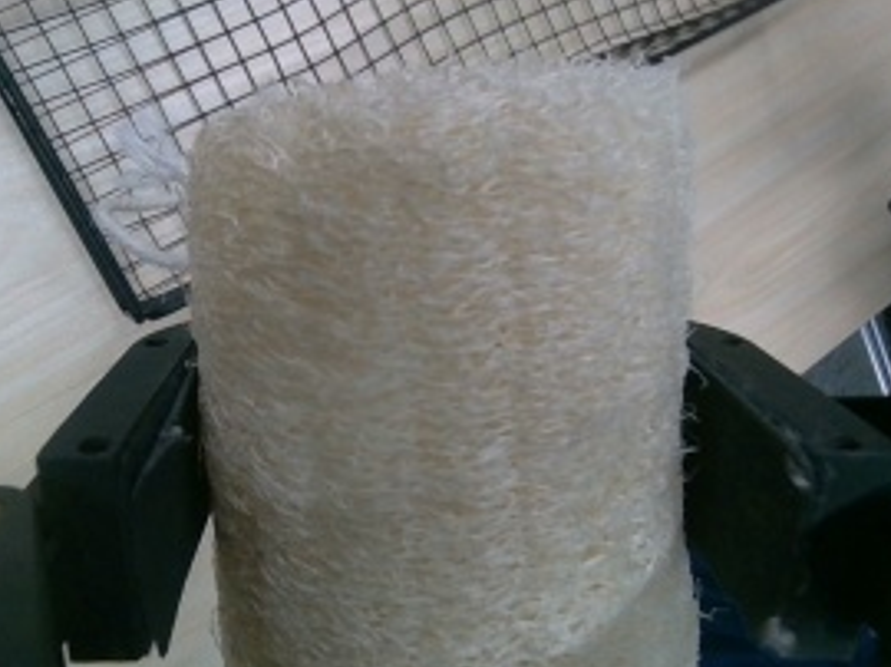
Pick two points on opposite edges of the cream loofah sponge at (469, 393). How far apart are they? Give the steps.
True size ≈ 5.1 cm
Edges: (202, 399), (677, 390)
Apparent size = sqrt((677 - 202)^2 + (399 - 390)^2) = 475 px
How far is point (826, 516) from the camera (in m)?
0.067
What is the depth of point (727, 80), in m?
0.379
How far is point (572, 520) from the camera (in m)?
0.070
